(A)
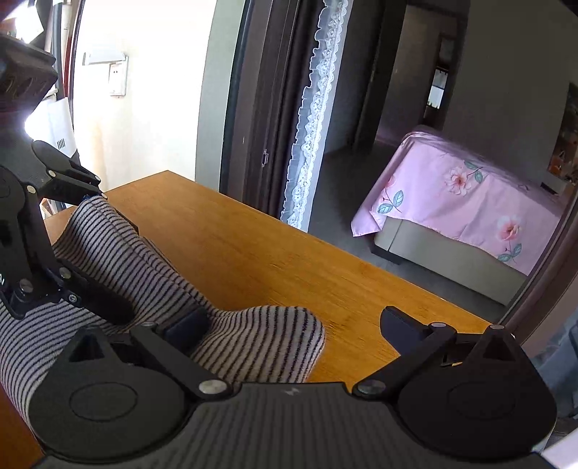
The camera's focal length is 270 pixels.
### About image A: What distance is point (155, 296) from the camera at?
Roughly 14.3 centimetres

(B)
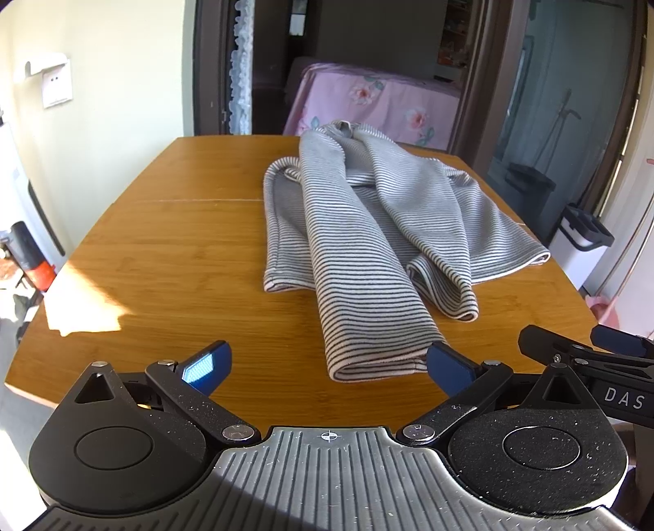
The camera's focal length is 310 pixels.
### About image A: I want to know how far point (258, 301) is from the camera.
Roughly 23.2 centimetres

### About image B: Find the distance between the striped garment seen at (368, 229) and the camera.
Roughly 25.6 centimetres

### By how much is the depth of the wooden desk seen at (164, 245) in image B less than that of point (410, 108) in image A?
292.7 centimetres

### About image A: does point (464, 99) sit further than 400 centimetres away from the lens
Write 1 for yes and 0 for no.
0

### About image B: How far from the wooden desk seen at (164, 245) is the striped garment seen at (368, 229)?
Roughly 19.5 centimetres

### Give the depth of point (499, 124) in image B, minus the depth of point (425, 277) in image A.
-38.5 centimetres

